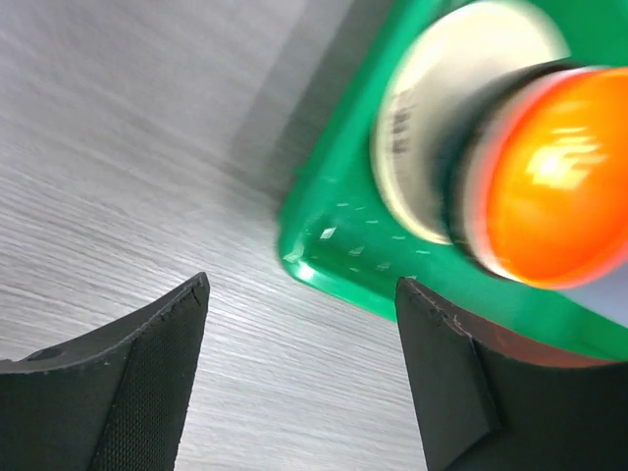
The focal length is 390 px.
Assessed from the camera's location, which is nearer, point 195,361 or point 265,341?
point 195,361

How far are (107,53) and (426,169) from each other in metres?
0.188

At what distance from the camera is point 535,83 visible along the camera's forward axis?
0.176 m

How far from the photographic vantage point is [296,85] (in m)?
0.229

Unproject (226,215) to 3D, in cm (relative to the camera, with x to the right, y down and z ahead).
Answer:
(-5.4, -1.3, 23.3)

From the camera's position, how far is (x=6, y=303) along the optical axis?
0.200 m

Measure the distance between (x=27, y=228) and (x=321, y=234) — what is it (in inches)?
6.43

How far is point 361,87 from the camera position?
0.603 ft

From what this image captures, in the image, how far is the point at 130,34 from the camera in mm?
191

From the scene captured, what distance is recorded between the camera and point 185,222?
22.5cm

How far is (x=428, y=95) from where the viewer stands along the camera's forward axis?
0.783 ft

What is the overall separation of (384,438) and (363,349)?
97 mm

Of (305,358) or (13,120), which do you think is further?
(305,358)

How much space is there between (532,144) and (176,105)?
0.593ft

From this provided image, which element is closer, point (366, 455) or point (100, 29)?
point (100, 29)

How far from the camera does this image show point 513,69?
268 millimetres

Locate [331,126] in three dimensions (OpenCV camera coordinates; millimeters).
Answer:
(10, -70, 242)

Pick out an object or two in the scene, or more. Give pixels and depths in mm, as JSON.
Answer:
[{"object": "cream plate", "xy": [417, 137], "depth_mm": 239}]
